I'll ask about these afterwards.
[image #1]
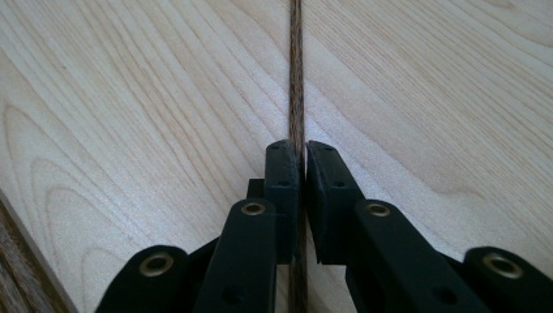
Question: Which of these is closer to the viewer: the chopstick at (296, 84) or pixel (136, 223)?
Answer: Measured from the camera, the closer of the chopstick at (296, 84) and pixel (136, 223) is pixel (136, 223).

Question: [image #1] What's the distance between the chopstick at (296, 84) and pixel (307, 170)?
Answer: As the crow flies, the chopstick at (296, 84) to pixel (307, 170) is 4.8 centimeters.

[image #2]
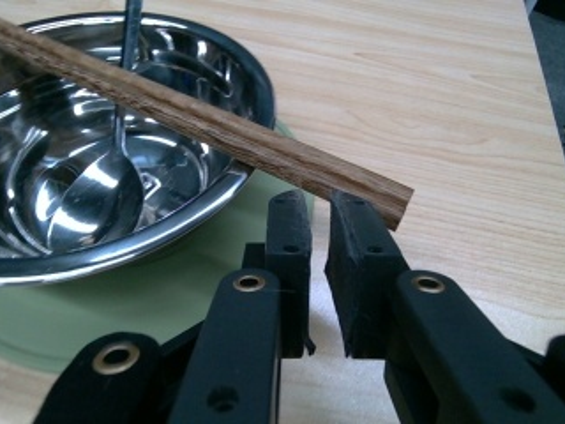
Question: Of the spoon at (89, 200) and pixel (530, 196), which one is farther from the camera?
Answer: Of pixel (530, 196) and the spoon at (89, 200), the one sitting further away is pixel (530, 196).

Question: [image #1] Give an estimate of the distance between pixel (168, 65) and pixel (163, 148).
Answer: As the crow flies, pixel (168, 65) to pixel (163, 148) is 4.1 centimeters.

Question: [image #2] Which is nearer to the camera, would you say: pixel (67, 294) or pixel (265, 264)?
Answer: The nearer to the camera, of pixel (67, 294) and pixel (265, 264), is pixel (265, 264).

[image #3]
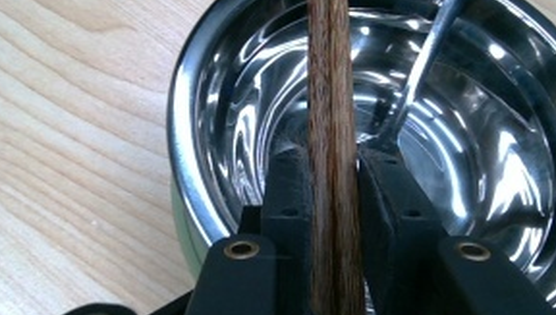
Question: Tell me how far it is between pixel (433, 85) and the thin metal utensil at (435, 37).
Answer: Straight-line distance, pixel (433, 85) to the thin metal utensil at (435, 37): 2.0 centimeters.

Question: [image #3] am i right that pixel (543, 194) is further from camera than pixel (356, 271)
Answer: Yep.

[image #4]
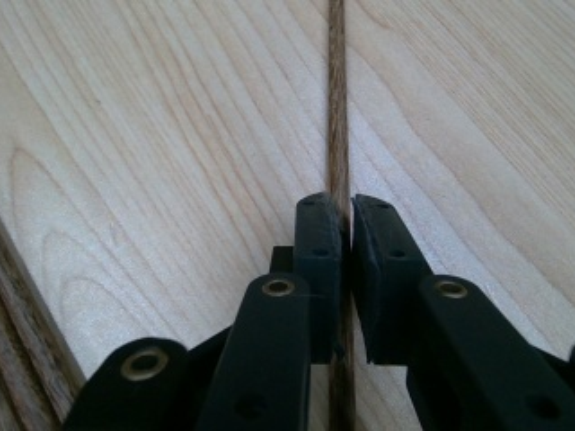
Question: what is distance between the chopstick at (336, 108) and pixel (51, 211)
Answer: Pixel (51, 211) lies at a distance from the chopstick at (336, 108) of about 9.3 centimeters.

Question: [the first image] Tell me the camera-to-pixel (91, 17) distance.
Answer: Pixel (91, 17) is at a depth of 13.9 centimeters.

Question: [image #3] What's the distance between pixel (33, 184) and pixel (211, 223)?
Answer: Measured point to point, pixel (33, 184) and pixel (211, 223) are 8.8 centimeters apart.

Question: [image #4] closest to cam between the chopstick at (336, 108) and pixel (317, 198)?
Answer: When the chopstick at (336, 108) and pixel (317, 198) are compared by distance to the camera, the closer is pixel (317, 198).

